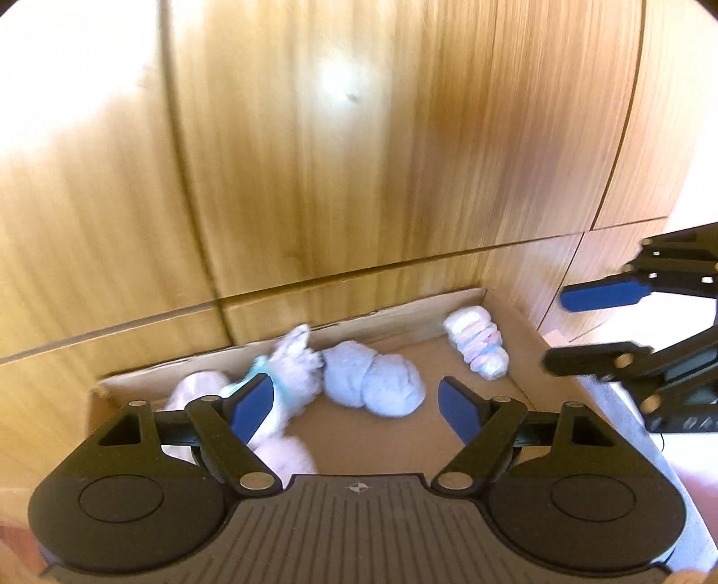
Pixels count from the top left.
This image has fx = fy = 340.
how far behind the spot at pixel [378, 222], depth-wise, is the cardboard box located at [404, 310], in cm? Roughly is fine. Say it as you would aloud.

five centimetres

How far does the spot at pixel [362, 157] lie from the point of view of this shot, in cm? Roughly is fine. Say it as you would aloud.

nineteen centimetres

Work out whether the spot at pixel [159, 144] or the spot at pixel [348, 217] is the more distant one.

the spot at pixel [348, 217]

Find the difference in distance from the camera, the spot at pixel [540, 262] versus the spot at pixel [151, 174]. Answer in cm. Roughly is fine. Say it as you would aloud.

seventeen centimetres

Camera-to-spot at pixel [116, 164] range, in cm? Roughly is fine. Say it as you would aloud.

thirteen centimetres

How far would I have to move to get from the spot at pixel [151, 174] to the cardboard box located at [404, 310] in a straight line, in cm? Roughly is fine. Say it as you would aloud.

twenty-one centimetres

